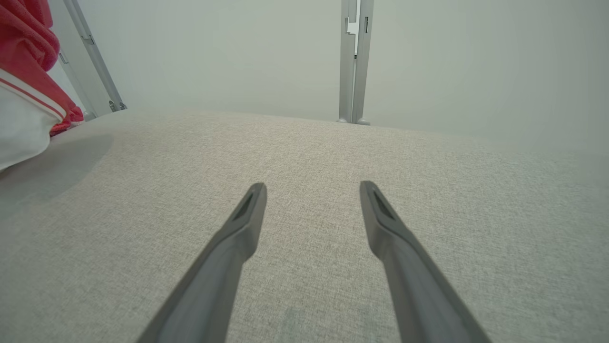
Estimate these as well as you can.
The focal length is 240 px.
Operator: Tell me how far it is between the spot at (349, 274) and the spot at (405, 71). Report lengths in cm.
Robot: 58.4 cm.
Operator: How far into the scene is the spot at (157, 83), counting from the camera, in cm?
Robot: 89.0 cm.
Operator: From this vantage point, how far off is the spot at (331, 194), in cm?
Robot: 23.4 cm.
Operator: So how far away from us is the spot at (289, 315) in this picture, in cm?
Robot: 15.0 cm.
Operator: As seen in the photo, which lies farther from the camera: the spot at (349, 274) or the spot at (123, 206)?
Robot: The spot at (123, 206).
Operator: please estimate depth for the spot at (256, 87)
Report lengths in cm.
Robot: 75.9 cm.
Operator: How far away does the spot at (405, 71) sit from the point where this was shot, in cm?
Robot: 59.4 cm.
